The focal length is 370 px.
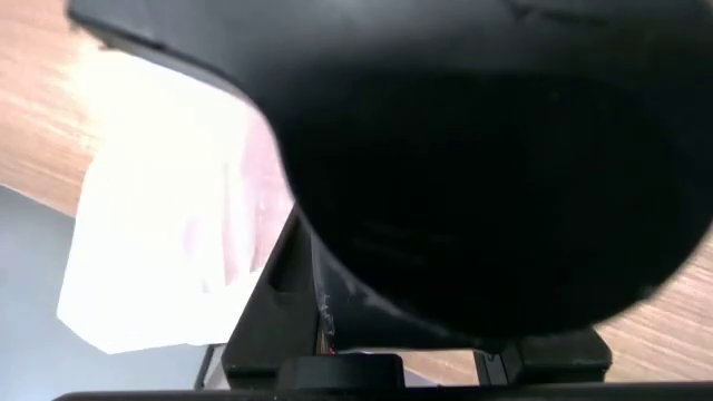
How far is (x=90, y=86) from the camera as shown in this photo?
35.9 centimetres

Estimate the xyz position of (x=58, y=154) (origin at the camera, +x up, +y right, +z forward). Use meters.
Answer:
(0.043, -0.286, 0.348)

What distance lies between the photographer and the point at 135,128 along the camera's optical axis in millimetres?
331

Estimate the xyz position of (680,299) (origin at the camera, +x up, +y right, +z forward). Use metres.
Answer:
(-0.062, 0.201, 0.223)

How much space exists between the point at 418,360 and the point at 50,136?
15.69 inches

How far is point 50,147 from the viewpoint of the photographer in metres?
0.352

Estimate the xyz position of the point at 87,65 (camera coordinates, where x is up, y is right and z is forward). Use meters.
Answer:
(0.136, -0.271, 0.366)

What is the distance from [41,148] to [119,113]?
91mm

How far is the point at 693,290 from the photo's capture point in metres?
0.222

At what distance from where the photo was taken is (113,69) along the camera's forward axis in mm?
357

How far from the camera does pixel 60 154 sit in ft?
1.141

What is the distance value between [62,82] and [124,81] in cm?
7.6

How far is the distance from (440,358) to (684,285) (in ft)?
0.518

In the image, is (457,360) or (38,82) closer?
(457,360)

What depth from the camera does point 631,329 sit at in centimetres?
22.5

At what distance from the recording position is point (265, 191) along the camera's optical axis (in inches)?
10.68

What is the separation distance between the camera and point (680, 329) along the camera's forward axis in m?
0.220
